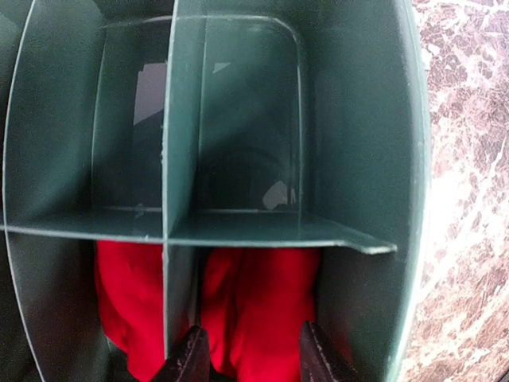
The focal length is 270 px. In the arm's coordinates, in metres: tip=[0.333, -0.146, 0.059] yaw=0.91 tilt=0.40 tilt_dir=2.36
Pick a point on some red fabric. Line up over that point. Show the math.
Red fabric: at (257, 298)
Where the gripper would land: (251, 318)
Error right in the image ≈ 0.003 m
Error up in the image ≈ 0.010 m
Image right, in the arm's axes = (cos(yaw), sin(yaw)) = (cos(0.91), sin(0.91)) = (0.614, 0.790)
Image up, in the arm's axes = (-sin(yaw), cos(yaw)) = (-0.790, 0.614)
Move = error right * image right + error up * image up = 0.003 * (0.614, 0.790) + 0.010 * (-0.790, 0.614) = (-0.006, 0.009) m
Goal = tip + move = (0.333, -0.146) + (-0.006, 0.009) = (0.327, -0.137) m
Distance to move = sqrt((-0.006)^2 + 0.009^2) = 0.011 m
Lined up already (within 0.02 m)? 0.011 < 0.02, so yes
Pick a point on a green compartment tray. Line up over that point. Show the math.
Green compartment tray: at (122, 99)
Where the gripper would land: (251, 318)
Error right in the image ≈ -0.064 m
Error up in the image ≈ 0.101 m
Image right, in the arm's axes = (cos(yaw), sin(yaw)) = (cos(0.91), sin(0.91)) = (0.614, 0.790)
Image up, in the arm's axes = (-sin(yaw), cos(yaw)) = (-0.790, 0.614)
Move = error right * image right + error up * image up = -0.064 * (0.614, 0.790) + 0.101 * (-0.790, 0.614) = (-0.119, 0.011) m
Goal = tip + move = (0.333, -0.146) + (-0.119, 0.011) = (0.214, -0.135) m
Distance to move = sqrt((-0.119)^2 + 0.011^2) = 0.120 m
Lined up already (within 0.02 m)? 0.120 >= 0.02, so no
